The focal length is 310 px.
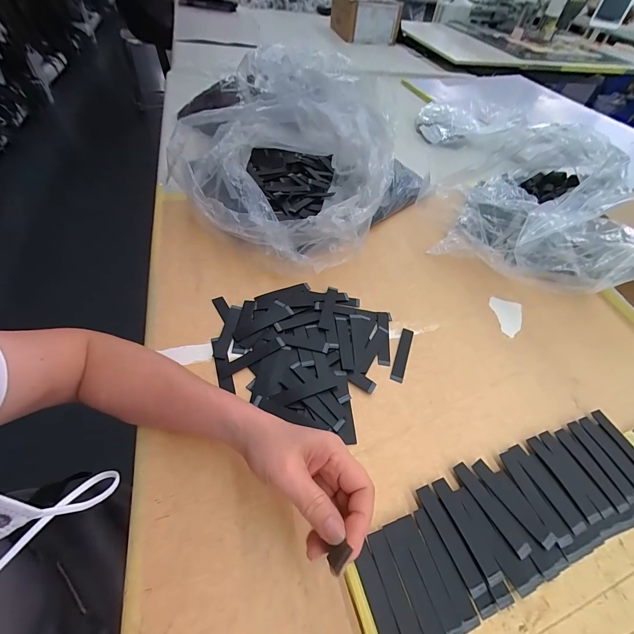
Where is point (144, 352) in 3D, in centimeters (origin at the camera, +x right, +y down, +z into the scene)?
(-18.5, 3.8, 33.3)

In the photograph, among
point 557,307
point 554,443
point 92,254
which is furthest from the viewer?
point 92,254

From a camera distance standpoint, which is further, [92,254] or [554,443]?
[92,254]

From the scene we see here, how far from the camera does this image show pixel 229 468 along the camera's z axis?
0.325 m

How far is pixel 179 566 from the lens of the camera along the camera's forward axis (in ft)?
0.900

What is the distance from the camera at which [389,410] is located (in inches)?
15.39

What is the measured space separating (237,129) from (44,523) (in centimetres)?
62.4

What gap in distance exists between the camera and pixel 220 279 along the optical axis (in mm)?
492

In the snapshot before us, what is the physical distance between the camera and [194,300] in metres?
0.469

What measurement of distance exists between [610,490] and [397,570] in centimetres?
26.4

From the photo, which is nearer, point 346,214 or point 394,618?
point 394,618

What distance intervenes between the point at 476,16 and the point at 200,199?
6.761ft

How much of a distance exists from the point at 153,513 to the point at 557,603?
1.253 feet

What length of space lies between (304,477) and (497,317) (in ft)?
1.398

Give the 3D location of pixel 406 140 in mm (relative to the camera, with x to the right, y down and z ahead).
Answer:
(392, -776, 1367)

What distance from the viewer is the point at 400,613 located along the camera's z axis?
10.57 inches

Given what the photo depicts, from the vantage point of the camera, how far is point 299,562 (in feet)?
0.950

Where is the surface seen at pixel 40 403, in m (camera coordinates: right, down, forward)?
(-0.264, 0.083, 0.298)

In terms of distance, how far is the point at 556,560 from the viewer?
0.302m

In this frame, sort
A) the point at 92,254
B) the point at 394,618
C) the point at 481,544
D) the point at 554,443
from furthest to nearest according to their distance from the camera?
the point at 92,254 → the point at 554,443 → the point at 481,544 → the point at 394,618

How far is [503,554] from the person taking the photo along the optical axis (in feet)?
0.983

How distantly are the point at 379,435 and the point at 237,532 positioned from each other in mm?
180

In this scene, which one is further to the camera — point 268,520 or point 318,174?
point 318,174
